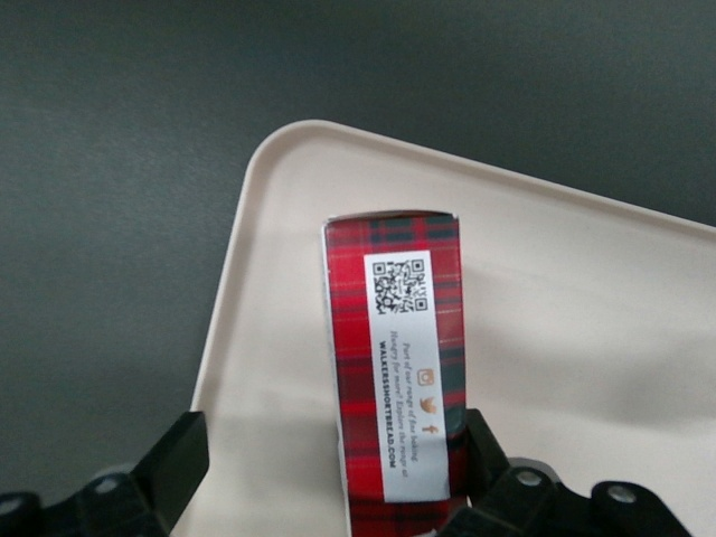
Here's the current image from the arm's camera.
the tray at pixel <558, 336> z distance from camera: 9.4 inches
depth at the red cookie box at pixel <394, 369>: 5.0 inches
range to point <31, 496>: 4.0 inches
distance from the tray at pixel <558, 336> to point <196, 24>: 10.0 inches
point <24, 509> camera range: 3.8 inches
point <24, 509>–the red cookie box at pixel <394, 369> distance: 3.6 inches
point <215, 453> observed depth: 9.0 inches
